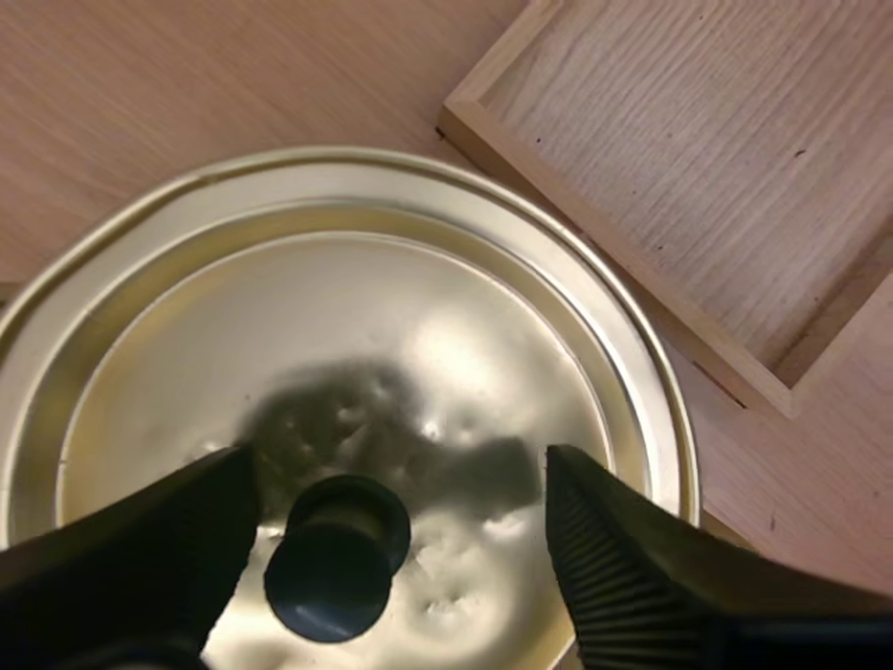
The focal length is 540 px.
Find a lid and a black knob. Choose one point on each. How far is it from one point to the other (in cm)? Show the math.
Lid: at (420, 321), depth ≈ 12.7 cm
Black knob: at (338, 557), depth ≈ 9.8 cm
Gap across the image ≈ 4.5 cm
Depth gap = 12.7 - 9.8 = 2.9 cm
Straight-line distance = √(gap across the image² + depth gap²) = √(4.5² + 2.9²) = 5.4 cm
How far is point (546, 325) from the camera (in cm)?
13.1
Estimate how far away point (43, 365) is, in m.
0.115
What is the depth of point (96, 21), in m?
0.180
